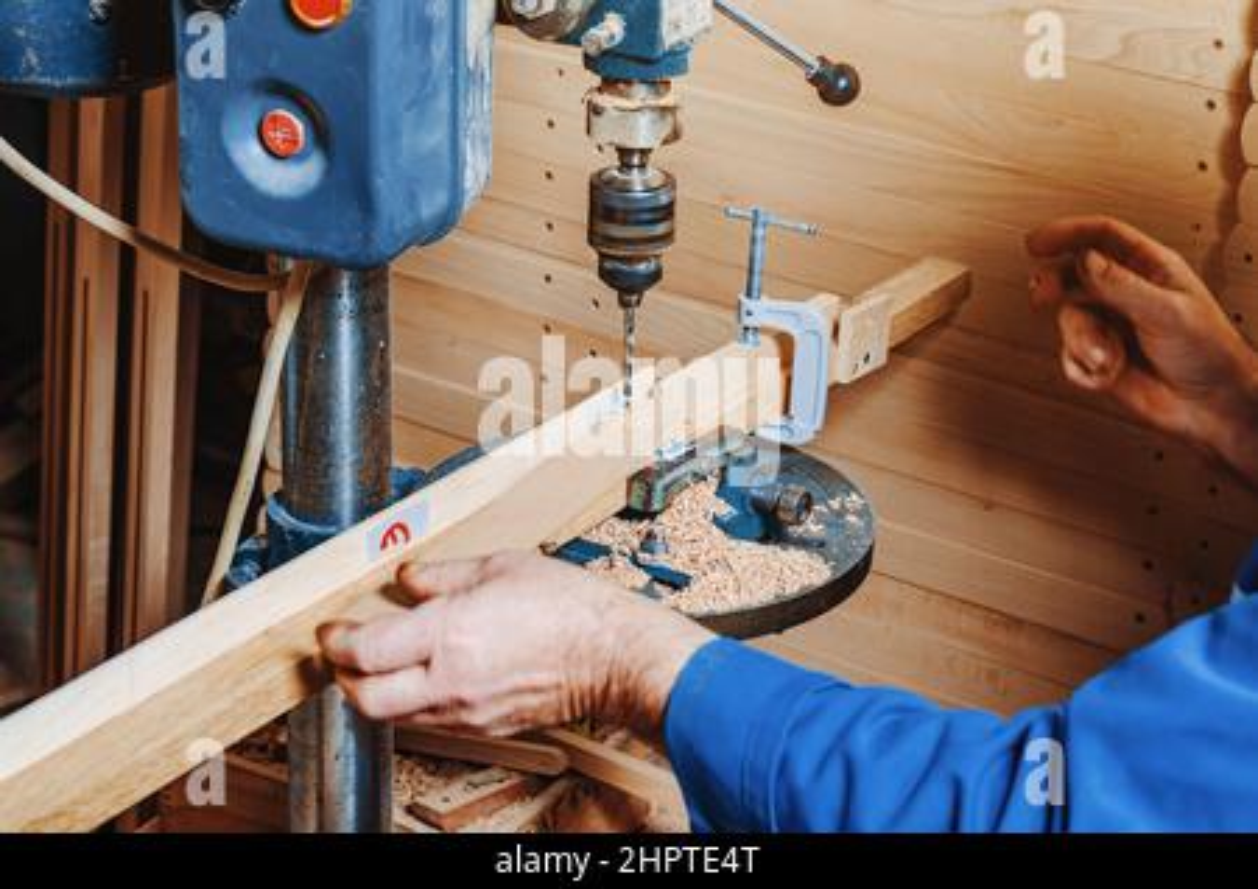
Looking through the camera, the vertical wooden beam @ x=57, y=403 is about 8.1 feet away.
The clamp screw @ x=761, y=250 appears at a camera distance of 5.9 feet.
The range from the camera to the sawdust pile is 5.7 feet.
